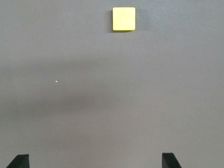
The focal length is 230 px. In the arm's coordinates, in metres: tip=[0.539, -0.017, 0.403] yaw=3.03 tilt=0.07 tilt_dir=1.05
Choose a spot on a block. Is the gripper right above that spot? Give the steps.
Block: pixel (123, 19)
Spot straight below the gripper: (109, 70)
Error right in the picture ≈ 0.034 m
Error up in the picture ≈ 0.120 m
Picture right, in the arm's axes = (cos(yaw), sin(yaw)) = (cos(3.03), sin(3.03)) = (-0.994, 0.111)
Picture up, in the arm's axes = (-sin(yaw), cos(yaw)) = (-0.111, -0.994)
Move = error right · picture right + error up · picture up = 0.034 · (-0.994, 0.111) + 0.120 · (-0.111, -0.994) = (-0.047, -0.116) m
Goal = tip + move = (0.539, -0.017) + (-0.047, -0.116) = (0.492, -0.133) m
Length of the move = √((-0.047)² + (-0.116)²) = 0.125 m
Lined up (within 0.02 m)? 0.125 ≥ 0.02, so no
